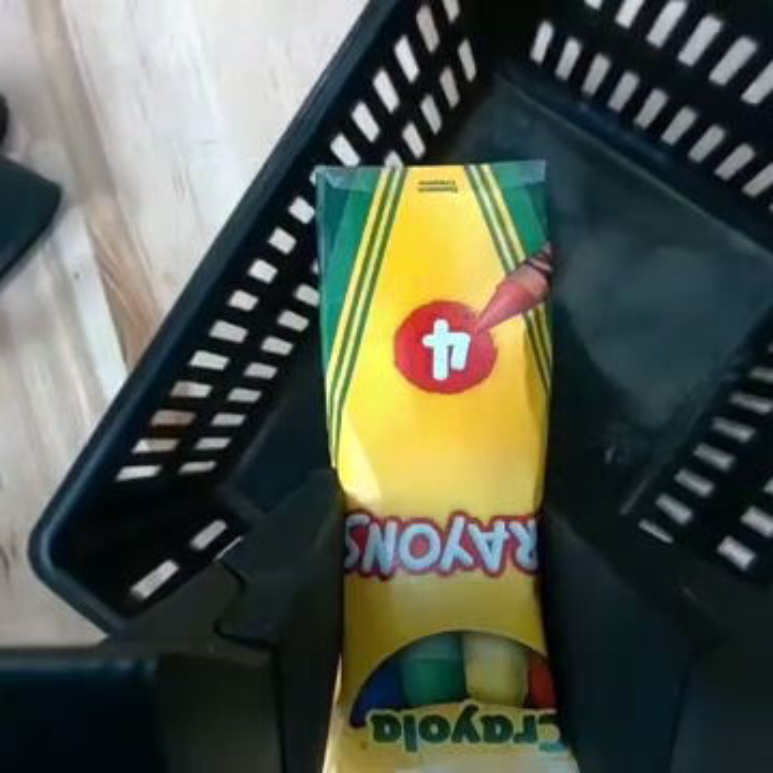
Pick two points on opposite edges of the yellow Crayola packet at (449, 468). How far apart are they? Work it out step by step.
True size ≈ 2.7 cm
Edge pixels: (337, 472), (541, 466)
Size in the image = √((541 - 337)² + (472 - 466)²) = 204 px
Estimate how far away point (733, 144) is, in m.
0.140
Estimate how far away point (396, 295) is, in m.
0.100
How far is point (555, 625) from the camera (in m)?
0.089
